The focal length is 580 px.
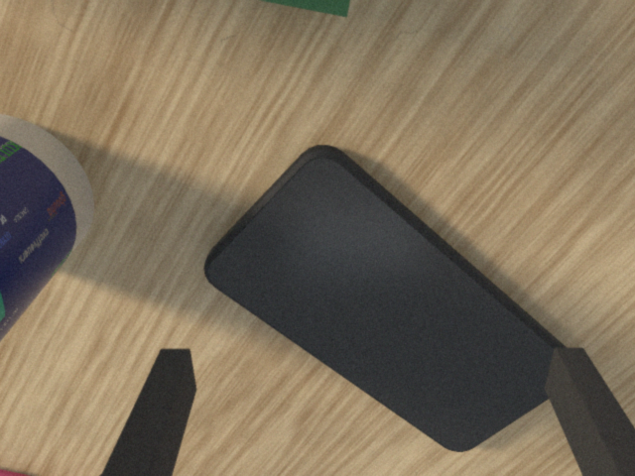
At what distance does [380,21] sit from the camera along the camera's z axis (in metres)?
0.168

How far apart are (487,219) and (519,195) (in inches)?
0.53

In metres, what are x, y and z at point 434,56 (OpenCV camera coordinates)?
(0.035, -0.055, 0.172)

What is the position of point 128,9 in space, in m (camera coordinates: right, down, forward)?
(-0.055, -0.067, 0.170)

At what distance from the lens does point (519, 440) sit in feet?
0.826

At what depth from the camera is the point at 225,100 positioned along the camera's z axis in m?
0.182

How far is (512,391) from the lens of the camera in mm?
226

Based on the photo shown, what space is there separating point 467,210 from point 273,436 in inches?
5.31

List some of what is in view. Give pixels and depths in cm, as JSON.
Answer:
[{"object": "phone", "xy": [383, 301], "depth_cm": 20.8}]

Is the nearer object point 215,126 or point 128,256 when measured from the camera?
point 215,126

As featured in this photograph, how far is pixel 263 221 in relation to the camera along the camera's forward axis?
0.194 meters

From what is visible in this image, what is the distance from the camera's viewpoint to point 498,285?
0.212 m

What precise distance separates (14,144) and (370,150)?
108 millimetres

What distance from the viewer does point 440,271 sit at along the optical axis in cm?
20.0

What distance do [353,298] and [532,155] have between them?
79 millimetres

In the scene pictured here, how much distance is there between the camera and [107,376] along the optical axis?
243 millimetres

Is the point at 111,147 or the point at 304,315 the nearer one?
the point at 111,147
